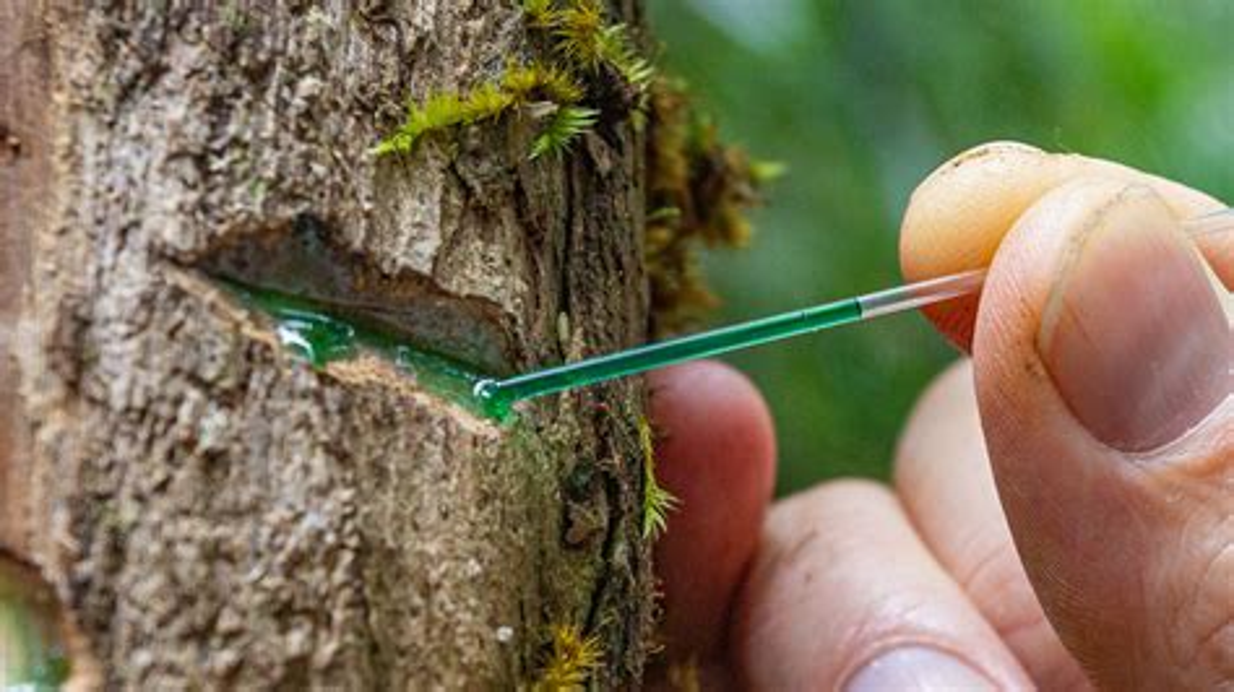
Q: need distance the small plant sprout at 652,487 to the pipette at 758,334
A: 0.015 m
Q: Say whether the small plant sprout at 652,487 is located less than 0.3 m from the camera that shot this.
A: yes
Q: What distance separates the pipette at 758,334 from the camera?
A: 0.150 m
Q: Find the depth of the spot at 459,40.
A: 0.137 m
Q: What is the depth value of the spot at 1053,409?
A: 0.143 m
Q: Give me the depth of the spot at 1144,563.
A: 0.144 m
